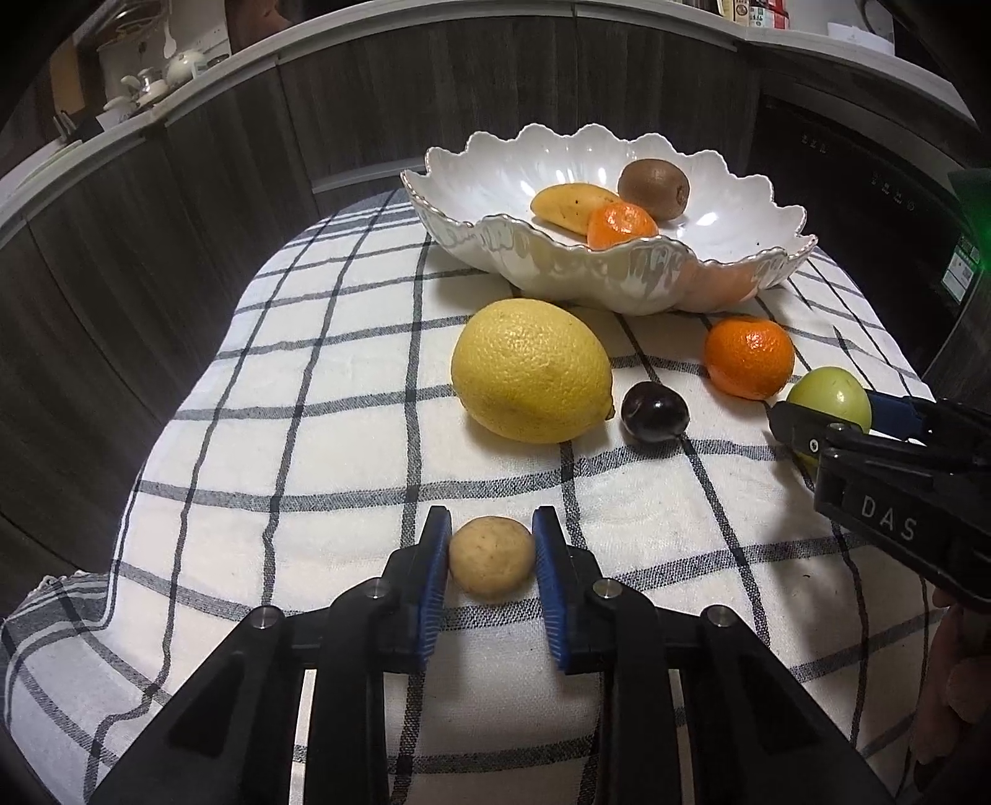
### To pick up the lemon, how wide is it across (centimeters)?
5.8 cm

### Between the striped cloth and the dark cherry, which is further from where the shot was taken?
The striped cloth

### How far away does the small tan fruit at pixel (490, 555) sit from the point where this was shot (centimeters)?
10.0 cm

